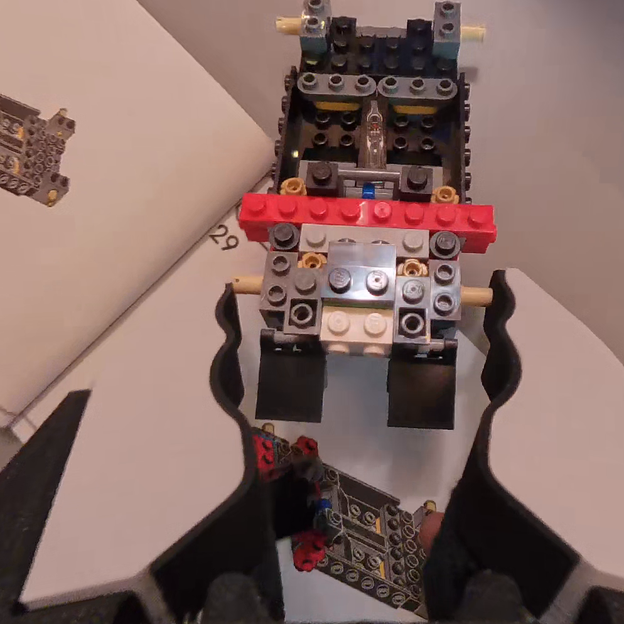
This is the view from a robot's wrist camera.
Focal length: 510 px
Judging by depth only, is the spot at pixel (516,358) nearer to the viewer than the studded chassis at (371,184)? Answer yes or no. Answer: yes
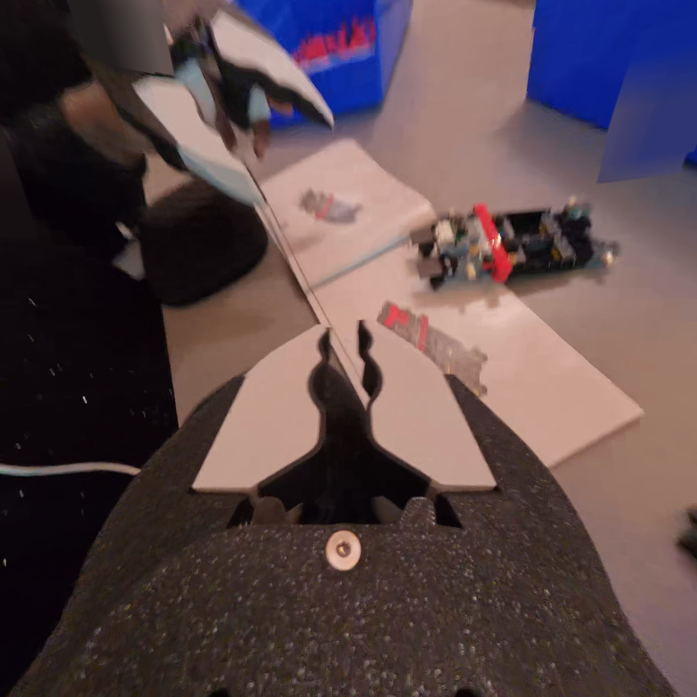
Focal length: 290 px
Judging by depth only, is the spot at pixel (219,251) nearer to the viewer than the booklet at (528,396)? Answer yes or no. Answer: no
